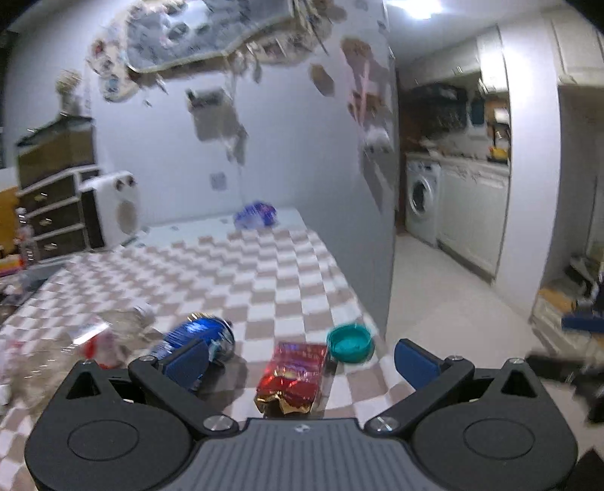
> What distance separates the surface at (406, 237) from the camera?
The camera sees the surface at (406, 237) at a depth of 115.6 in.
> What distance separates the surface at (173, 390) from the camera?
The camera sees the surface at (173, 390) at a depth of 2.8 in.
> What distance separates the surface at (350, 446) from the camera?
The camera sees the surface at (350, 446) at a depth of 2.1 in.
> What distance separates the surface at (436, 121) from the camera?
The camera sees the surface at (436, 121) at a depth of 104.0 in.
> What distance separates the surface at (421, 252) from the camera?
The camera sees the surface at (421, 252) at a depth of 99.7 in.
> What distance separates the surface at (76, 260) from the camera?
The camera sees the surface at (76, 260) at a depth of 24.8 in.
